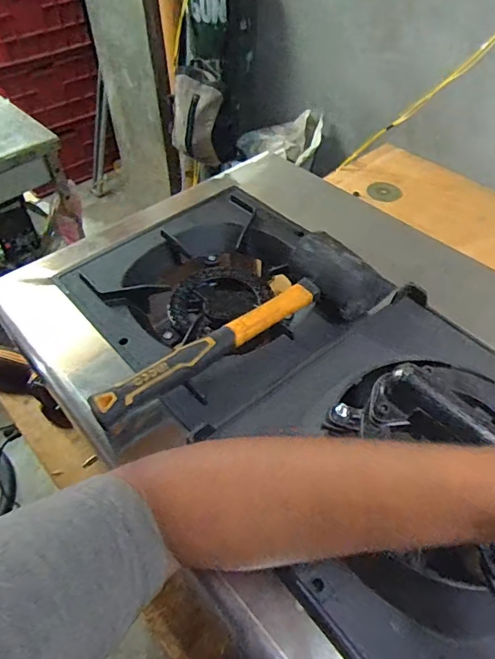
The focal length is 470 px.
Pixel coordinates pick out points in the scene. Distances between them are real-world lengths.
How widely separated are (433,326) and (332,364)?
11.2 cm

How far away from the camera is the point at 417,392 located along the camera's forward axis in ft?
1.134

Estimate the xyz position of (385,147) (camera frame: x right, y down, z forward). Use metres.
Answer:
(0.382, -0.503, 1.310)

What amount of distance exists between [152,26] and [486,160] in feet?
3.750

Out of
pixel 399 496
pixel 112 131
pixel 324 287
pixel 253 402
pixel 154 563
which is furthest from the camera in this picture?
pixel 112 131

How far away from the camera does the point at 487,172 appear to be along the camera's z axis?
46.21 inches

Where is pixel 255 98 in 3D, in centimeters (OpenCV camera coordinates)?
(2.4, -71.9, 147.4)

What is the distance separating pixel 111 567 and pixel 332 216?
54.6 cm

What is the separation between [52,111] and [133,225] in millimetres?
1521

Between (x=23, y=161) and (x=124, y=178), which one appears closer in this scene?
(x=23, y=161)

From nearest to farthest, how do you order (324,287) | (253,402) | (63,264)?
(253,402), (324,287), (63,264)

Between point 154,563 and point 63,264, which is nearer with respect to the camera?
point 154,563

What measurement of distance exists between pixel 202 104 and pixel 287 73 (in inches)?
11.00

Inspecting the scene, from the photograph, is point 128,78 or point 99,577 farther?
point 128,78

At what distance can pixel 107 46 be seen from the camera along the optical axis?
5.702ft

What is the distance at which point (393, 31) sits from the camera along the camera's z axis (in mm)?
1182

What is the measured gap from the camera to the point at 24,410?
79.3 cm

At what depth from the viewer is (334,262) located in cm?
49.0

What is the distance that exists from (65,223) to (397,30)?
113.7cm

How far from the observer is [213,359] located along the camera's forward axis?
46.7 centimetres

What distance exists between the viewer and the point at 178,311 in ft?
1.934

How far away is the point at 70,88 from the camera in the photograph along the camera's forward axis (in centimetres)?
197.3

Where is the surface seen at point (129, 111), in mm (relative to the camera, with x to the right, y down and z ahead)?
(-472, -869, 1891)
